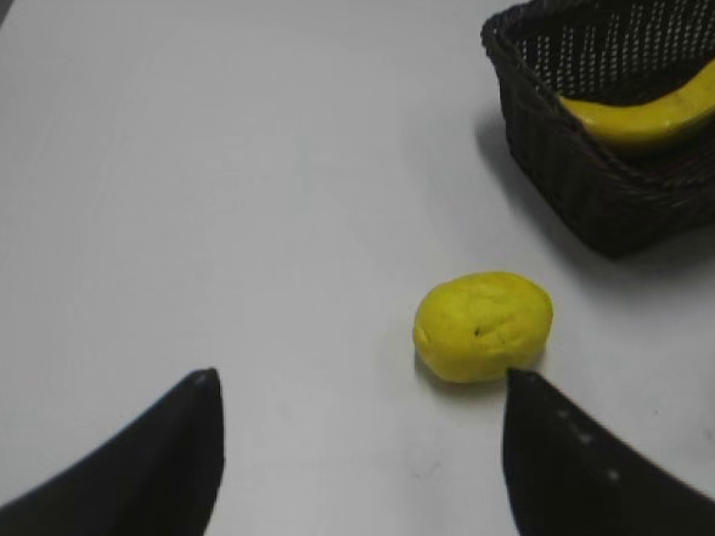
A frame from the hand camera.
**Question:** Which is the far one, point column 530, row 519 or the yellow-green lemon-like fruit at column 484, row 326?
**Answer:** yellow-green lemon-like fruit at column 484, row 326

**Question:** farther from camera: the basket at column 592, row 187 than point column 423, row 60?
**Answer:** No.

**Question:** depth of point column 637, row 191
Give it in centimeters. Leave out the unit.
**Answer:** 34.2

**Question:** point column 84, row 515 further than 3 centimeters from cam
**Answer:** Yes.

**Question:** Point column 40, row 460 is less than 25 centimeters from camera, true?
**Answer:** No.

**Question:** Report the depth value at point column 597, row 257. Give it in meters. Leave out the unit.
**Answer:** 0.421

